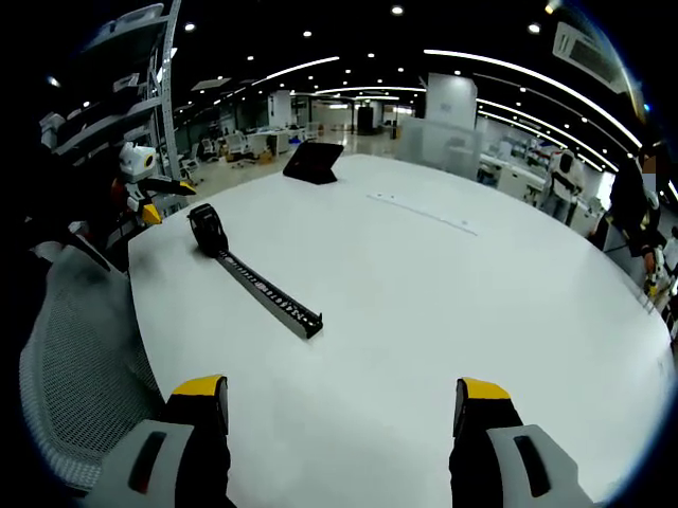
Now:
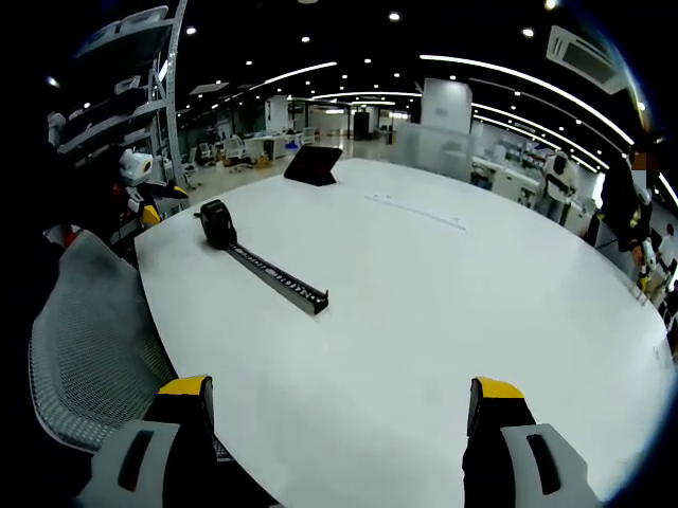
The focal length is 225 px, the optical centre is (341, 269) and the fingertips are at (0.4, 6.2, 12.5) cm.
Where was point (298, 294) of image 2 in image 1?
[289, 315]
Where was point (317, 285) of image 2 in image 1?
[311, 302]
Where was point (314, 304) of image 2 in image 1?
[306, 327]
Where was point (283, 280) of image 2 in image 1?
[273, 298]
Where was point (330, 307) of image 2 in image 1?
[324, 330]
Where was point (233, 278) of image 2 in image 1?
[223, 291]
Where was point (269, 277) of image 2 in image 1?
[259, 293]
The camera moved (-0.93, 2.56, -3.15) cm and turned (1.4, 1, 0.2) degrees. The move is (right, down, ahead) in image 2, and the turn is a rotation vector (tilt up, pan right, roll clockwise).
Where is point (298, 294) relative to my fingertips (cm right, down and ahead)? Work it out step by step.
Same point in image 1: (289, 315)
Lens distortion: small
Without the rotation = (289, 315) rotated by (-1.4, -1, -0.2) degrees = (285, 321)
Parallax in y = 321 - 294 = 27 px
Pixels from centre = 321 - 269 = 52 px
Depth = (focal length * move down - pixels from centre * move ahead) / parallax = (225 * 2.56 - 52 * (-3.15)) / 27 = (576 - (-163.8)) / 27 = 739.8 / 27 = 27.4 cm
Right of the camera ~ -5.4 cm
Down from the camera ~ 3.2 cm
Offset = (right, down, depth) - fingertips = (-5.4, 3.2, 27.4) - (0.4, 6.2, 12.5) = (-5.8, -3.0, 14.9) cm
Is that point where the fingertips would close? no
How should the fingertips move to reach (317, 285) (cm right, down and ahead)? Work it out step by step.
Same point in image 1: (311, 302)
Lens distortion: small
Without the rotation = (311, 302) rotated by (-1.4, -1, -0.2) degrees = (307, 308)
Parallax in y = 308 - 285 = 23 px
Pixels from centre = 308 - 269 = 39 px
Depth = (focal length * move down - pixels from centre * move ahead) / parallax = (225 * 2.56 - 39 * (-3.15)) / 23 = (576 - (-122.85)) / 23 = 698.85 / 23 = 30.4 cm
Right of the camera = (x - centre x) * depth / focal length = (317 - 341) * 30.4 / 225 = -3.2 cm
Down from the camera = (y - centre y) * depth / focal length = (285 - 269) * 30.4 / 225 = 2.2 cm
Offset = (right, down, depth) - fingertips = (-3.2, 2.2, 30.4) - (0.4, 6.2, 12.5) = (-3.6, -4.0, 17.9) cm
Is that point where the fingertips would close? no
